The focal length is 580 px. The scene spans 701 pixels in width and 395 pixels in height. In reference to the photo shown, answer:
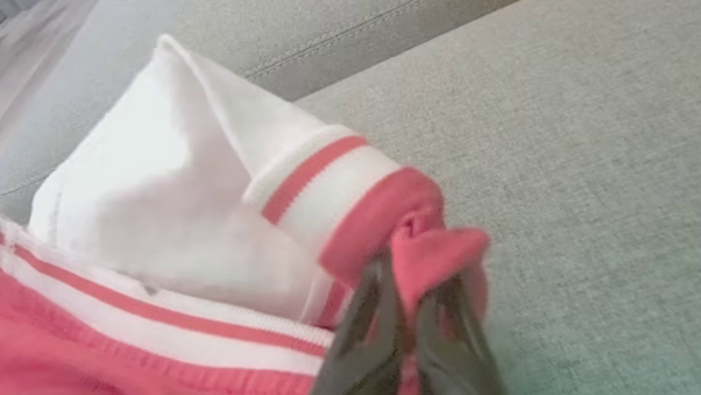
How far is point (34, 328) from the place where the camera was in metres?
0.15

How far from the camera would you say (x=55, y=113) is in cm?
59.5

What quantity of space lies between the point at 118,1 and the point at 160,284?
74.1cm

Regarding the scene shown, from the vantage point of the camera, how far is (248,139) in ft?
0.38

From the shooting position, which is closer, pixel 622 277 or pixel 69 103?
pixel 622 277

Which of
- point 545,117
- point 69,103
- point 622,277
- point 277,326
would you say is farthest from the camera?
point 69,103

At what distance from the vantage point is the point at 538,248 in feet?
0.55

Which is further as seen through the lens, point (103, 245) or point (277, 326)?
point (103, 245)

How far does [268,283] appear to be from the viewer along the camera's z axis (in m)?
0.14

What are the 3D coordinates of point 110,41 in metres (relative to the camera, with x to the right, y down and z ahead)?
(-0.259, -0.169, 0.654)

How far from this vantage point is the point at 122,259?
0.495 ft

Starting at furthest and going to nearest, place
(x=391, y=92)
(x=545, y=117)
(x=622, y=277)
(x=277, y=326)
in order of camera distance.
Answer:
(x=391, y=92)
(x=545, y=117)
(x=622, y=277)
(x=277, y=326)

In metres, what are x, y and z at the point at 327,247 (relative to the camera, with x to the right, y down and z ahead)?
(-0.004, 0.009, 0.104)

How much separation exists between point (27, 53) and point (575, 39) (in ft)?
9.71

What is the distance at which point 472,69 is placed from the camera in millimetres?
270

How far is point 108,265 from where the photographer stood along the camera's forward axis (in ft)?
0.50

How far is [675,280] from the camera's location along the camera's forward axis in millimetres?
142

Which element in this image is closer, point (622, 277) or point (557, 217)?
point (622, 277)

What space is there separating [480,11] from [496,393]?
461mm

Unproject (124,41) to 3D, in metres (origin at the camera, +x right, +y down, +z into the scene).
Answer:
(-0.234, -0.162, 0.628)

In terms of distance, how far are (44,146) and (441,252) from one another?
566 millimetres

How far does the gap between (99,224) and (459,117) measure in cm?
14.5

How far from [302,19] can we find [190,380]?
1.394 ft
